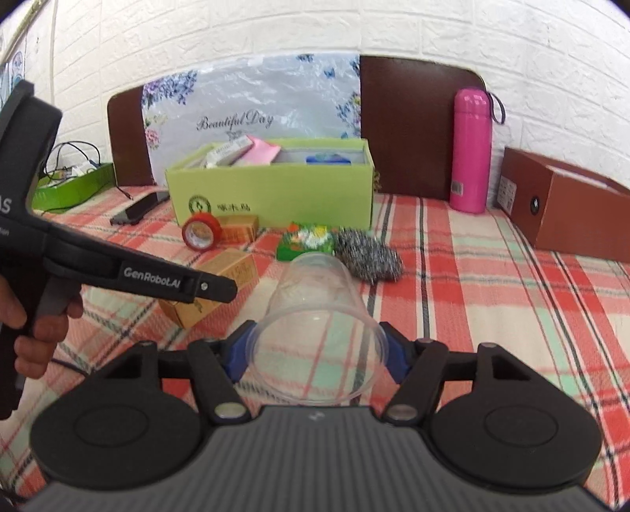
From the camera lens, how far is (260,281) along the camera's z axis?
11.42 inches

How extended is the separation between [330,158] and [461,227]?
0.212 meters

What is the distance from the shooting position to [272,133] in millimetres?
497

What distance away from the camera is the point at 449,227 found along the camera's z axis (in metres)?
0.372

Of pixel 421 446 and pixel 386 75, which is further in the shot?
pixel 386 75

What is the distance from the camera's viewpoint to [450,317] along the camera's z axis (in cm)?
23.8

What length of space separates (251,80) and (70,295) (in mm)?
478

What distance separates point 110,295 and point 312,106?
41.9cm

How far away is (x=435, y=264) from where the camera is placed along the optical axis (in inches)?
12.16

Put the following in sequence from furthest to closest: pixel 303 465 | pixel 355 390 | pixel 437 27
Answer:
pixel 437 27 > pixel 355 390 > pixel 303 465

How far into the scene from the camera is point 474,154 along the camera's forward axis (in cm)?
37.4

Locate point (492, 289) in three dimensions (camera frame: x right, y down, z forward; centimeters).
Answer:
(18.4, 3.6, 26.3)

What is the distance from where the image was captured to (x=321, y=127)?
1.549 ft

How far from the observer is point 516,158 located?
0.363 metres

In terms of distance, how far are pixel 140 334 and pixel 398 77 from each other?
49.4 cm

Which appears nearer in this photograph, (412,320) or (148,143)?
(412,320)

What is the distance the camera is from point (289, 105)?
0.464 m

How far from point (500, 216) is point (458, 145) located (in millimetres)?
131

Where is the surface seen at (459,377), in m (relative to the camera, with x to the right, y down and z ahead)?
(0.047, 0.040, 0.082)

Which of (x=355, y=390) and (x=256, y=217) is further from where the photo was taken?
(x=256, y=217)

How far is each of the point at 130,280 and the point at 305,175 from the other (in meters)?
0.260

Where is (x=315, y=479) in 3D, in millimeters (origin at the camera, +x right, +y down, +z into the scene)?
(0, 37, 38)

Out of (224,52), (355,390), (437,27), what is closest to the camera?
(355,390)
